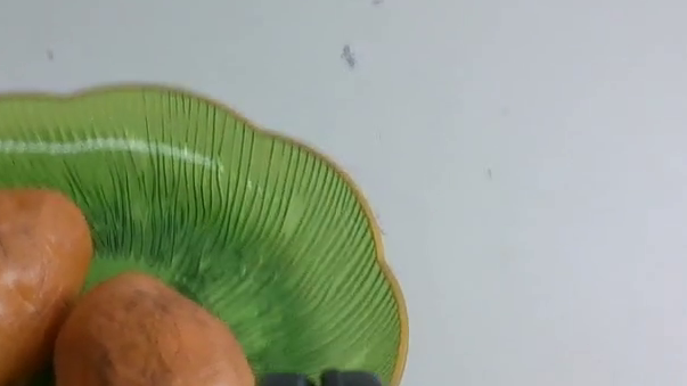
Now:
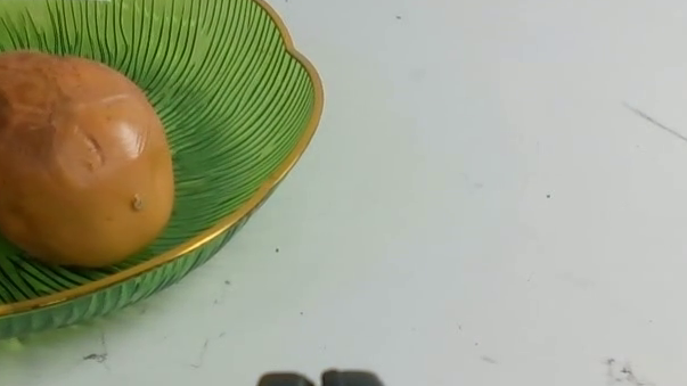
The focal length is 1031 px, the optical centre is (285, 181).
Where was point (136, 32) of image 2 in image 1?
[230, 193]
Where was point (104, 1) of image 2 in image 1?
[203, 161]
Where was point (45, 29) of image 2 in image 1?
[145, 176]
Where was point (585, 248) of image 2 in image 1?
out of view
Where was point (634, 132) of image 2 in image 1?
out of view
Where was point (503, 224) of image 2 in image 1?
out of view
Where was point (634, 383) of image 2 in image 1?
out of view
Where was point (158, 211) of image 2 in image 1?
out of view
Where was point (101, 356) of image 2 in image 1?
out of view
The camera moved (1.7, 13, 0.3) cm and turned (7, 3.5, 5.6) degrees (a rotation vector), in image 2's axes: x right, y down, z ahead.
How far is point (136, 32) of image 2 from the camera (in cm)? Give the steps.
In image 1: (230, 193)
Lens distortion: small
Without the rotation = (230, 193) rotated by (-7, -3.5, -5.6) degrees = (173, 329)
Disparity in y = 329 - 32 = 297 px
Pixels from centre = 329 - 181 = 148 px
Depth = (focal length * move down - pixels from centre * move ahead) / disparity = (1031 * 13 - 148 * 0.3) / 297 = (13403 - 44.4) / 297 = 13358.6 / 297 = 45.0 cm
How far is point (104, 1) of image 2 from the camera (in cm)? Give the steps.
In image 1: (203, 161)
Lens distortion: small
Without the rotation = (203, 161) rotated by (-7, -3.5, -5.6) degrees = (143, 299)
Disparity in y = 299 - 1 = 298 px
Pixels from centre = 299 - 181 = 118 px
Depth = (focal length * move down - pixels from centre * move ahead) / disparity = (1031 * 13 - 118 * 0.3) / 298 = (13403 - 35.4) / 298 = 13367.6 / 298 = 44.9 cm
